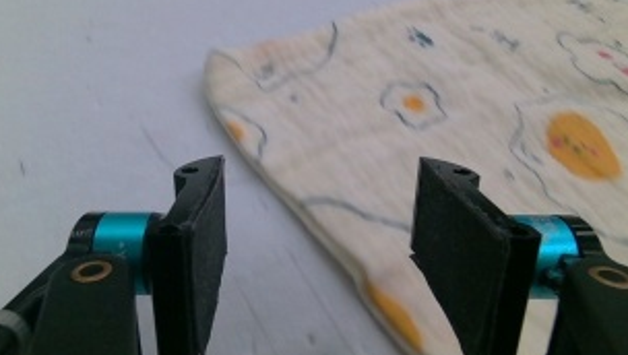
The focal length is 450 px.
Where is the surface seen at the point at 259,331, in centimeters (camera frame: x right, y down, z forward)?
(-1.6, 4.5, 13.0)

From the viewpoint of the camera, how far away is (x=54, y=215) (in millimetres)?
136

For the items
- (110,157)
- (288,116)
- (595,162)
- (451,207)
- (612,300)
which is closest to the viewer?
(612,300)

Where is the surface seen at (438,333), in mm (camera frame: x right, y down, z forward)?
(38, 48, 143)

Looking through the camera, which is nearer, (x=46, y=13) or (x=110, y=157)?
(x=110, y=157)

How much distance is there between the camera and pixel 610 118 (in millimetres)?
230

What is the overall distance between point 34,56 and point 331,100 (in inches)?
4.90

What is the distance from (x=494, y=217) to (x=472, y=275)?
0.44 inches

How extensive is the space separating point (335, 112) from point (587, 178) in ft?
0.366

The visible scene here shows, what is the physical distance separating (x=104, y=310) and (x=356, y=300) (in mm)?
97

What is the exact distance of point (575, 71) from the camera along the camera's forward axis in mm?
250

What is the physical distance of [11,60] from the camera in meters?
0.169

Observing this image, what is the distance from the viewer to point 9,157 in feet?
0.472

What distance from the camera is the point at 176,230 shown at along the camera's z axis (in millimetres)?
70

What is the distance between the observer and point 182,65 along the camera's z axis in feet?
0.617

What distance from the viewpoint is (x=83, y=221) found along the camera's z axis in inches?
3.02

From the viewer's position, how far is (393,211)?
16.7 centimetres

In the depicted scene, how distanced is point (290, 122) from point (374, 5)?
10.8 cm

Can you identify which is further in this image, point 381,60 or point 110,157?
point 381,60

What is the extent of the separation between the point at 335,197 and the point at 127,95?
3.58 inches

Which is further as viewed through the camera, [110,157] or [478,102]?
[478,102]

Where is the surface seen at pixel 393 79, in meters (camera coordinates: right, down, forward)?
(0.037, -0.046, 0.213)

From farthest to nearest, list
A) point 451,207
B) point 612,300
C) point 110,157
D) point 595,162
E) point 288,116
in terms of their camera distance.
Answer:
point 595,162, point 288,116, point 110,157, point 451,207, point 612,300
